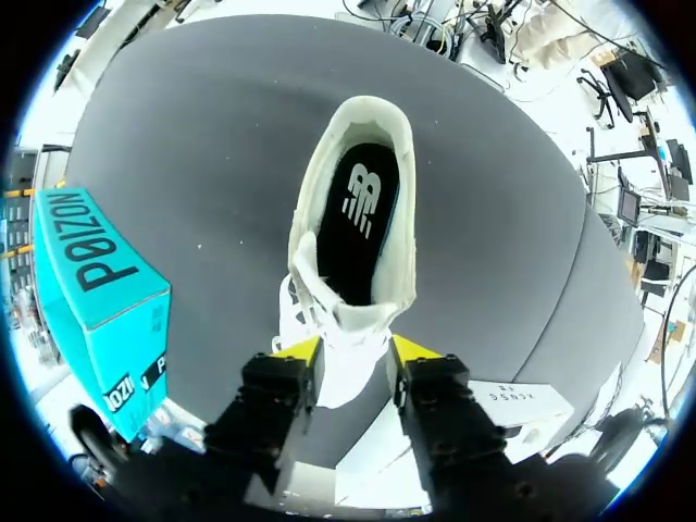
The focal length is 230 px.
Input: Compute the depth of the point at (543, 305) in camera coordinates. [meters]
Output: Approx. 0.256 m.
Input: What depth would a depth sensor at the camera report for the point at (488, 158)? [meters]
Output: Approx. 0.222 m.
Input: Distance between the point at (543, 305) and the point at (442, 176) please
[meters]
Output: Approx. 0.255 m.
